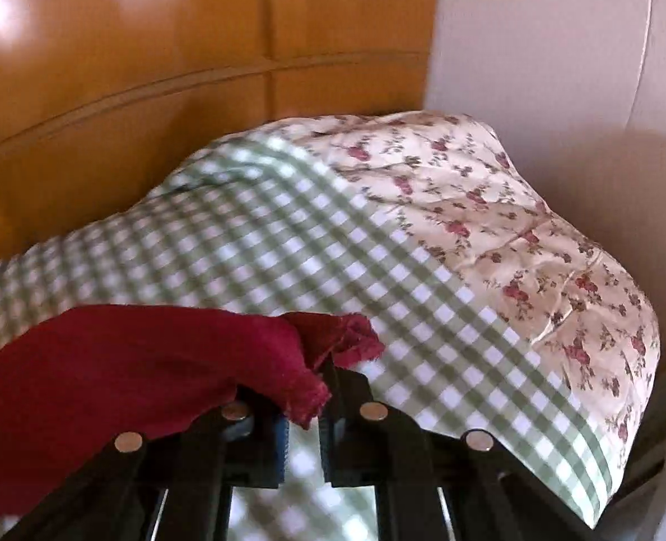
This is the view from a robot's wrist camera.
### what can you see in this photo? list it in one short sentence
a dark red cloth, a green and white checked cloth, a floral cloth, a brown wooden-looking panel, a pale greyish surface and a black gripper.

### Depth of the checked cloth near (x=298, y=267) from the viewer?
approx. 0.350 m

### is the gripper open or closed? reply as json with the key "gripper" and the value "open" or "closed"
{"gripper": "open"}

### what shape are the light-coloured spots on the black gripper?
small and round

